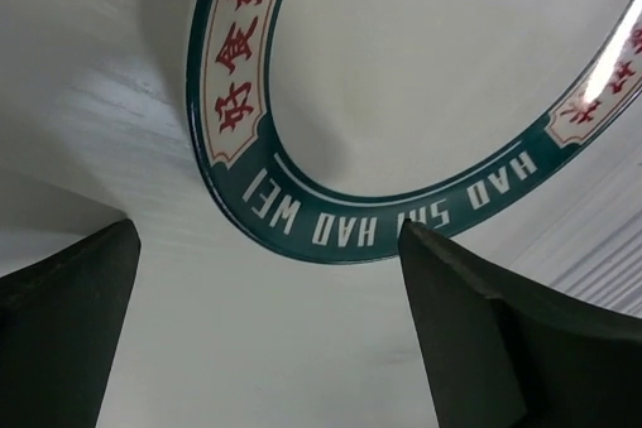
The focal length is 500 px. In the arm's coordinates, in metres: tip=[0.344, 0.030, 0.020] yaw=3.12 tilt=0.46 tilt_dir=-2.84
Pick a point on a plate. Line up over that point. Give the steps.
Plate: at (416, 41)
Going straight down, the gripper lands at: (265, 229)
Gap right in the picture ≈ 0.052 m
Gap up in the picture ≈ 0.047 m
Picture right, in the arm's axes = (cos(yaw), sin(yaw)) = (cos(3.12), sin(3.12)) = (-1.000, 0.022)
Picture up, in the arm's axes = (-sin(yaw), cos(yaw)) = (-0.022, -1.000)
Move = gap right × picture right + gap up × picture up = 0.052 × (-1.000, 0.022) + 0.047 × (-0.022, -1.000) = (-0.053, -0.046) m
Target = tip + move = (0.344, 0.030) + (-0.053, -0.046) = (0.291, -0.016) m
Distance to move = √((-0.053)² + (-0.046)²) = 0.070 m
Already lined up (within 0.02 m)? 0.070 ≥ 0.02, so no
